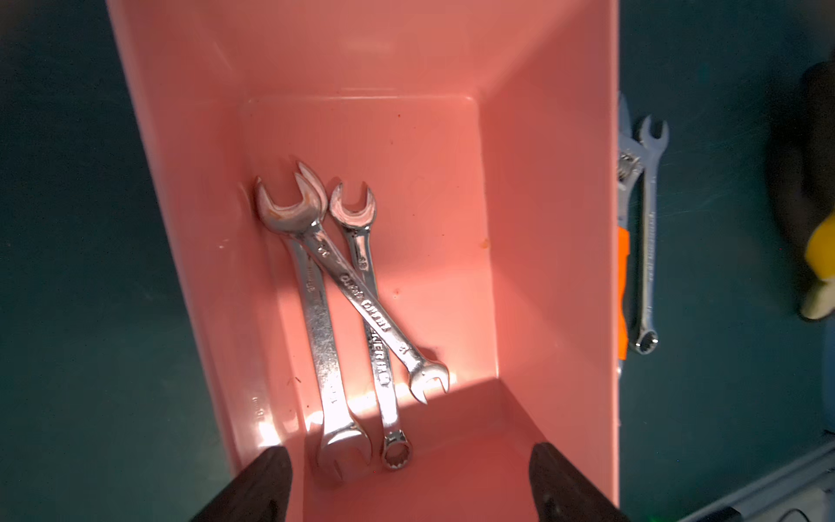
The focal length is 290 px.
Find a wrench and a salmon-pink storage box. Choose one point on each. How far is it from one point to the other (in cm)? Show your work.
Wrench: at (355, 222), depth ≈ 16.6 cm
Salmon-pink storage box: at (453, 104), depth ≈ 17.7 cm
Offset in the image plane ≈ 9.0 cm
Depth offset = 17.7 − 16.6 = 1.1 cm
Straight-line distance = √(offset in the image plane² + depth offset²) = √(9.0² + 1.1²) = 9.1 cm
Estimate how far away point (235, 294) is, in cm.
11.5
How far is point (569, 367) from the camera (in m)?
0.152
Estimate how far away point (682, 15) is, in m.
0.219
